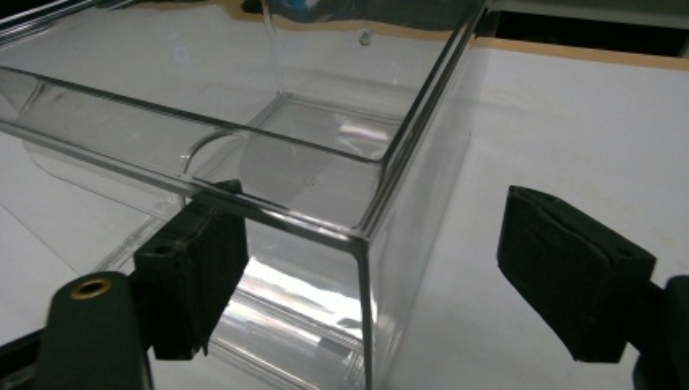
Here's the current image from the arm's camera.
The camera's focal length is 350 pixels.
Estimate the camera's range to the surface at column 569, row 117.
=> 0.25 m
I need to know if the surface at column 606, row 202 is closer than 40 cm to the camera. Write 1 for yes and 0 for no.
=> 1
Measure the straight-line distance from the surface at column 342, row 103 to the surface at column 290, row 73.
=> 0.05 m
